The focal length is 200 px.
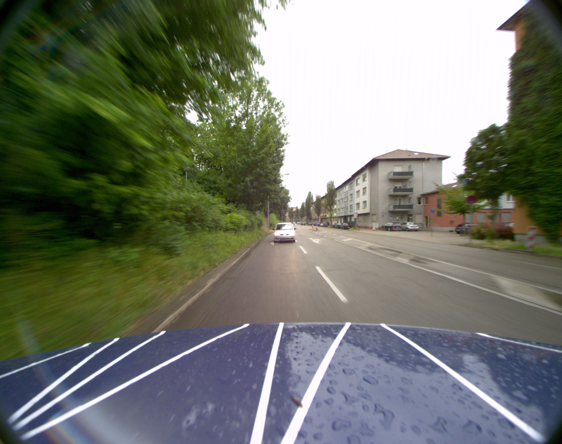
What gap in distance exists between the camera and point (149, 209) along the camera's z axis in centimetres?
515

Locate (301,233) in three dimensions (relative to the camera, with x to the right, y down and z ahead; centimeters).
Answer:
(283, 140, 2888)

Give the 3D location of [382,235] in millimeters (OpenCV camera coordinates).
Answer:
(12619, 1477, 24807)

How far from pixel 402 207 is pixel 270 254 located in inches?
1301

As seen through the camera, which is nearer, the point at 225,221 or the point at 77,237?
the point at 77,237

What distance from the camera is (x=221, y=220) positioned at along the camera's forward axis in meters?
11.7

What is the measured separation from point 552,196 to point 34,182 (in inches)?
829

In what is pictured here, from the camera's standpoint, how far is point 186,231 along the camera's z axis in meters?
8.84

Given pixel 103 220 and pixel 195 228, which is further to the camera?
pixel 195 228

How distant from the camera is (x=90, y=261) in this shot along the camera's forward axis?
3.88m

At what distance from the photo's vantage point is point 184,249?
5600 mm

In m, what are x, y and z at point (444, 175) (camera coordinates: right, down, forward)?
(29.36, -8.81, 35.76)

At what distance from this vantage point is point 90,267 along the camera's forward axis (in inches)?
145

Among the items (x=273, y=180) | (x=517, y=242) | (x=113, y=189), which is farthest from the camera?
(x=273, y=180)

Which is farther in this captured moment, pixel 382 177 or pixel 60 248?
pixel 382 177

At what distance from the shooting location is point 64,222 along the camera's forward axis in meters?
3.86

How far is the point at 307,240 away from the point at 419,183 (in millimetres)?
30062

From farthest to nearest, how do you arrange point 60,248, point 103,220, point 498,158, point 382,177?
1. point 382,177
2. point 498,158
3. point 103,220
4. point 60,248

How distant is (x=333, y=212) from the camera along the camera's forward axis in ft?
246

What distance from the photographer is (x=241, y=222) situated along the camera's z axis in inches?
551

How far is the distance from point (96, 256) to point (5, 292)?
149 cm

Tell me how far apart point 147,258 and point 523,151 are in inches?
706

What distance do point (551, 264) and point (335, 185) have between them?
5560 cm
